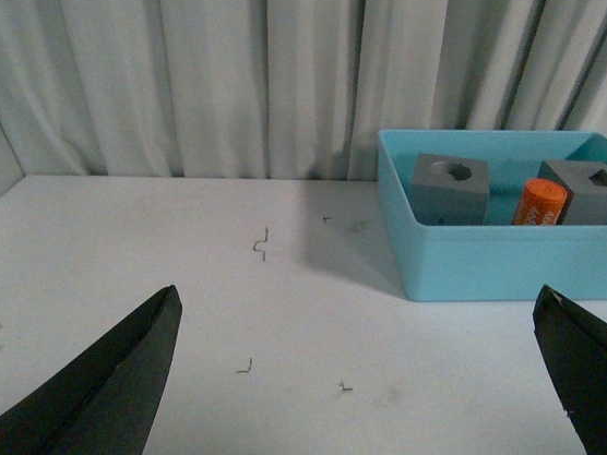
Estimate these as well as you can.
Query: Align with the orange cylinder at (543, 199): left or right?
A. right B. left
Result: A
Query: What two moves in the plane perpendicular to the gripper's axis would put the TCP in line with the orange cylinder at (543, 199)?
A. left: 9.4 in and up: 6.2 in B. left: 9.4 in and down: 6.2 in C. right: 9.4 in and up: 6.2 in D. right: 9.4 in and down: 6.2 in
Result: D
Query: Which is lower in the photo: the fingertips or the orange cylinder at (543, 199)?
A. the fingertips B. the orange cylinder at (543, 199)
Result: A
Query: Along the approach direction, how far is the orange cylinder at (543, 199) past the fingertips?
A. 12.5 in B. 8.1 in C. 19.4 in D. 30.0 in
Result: A
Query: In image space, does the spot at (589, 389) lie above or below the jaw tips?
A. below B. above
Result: A
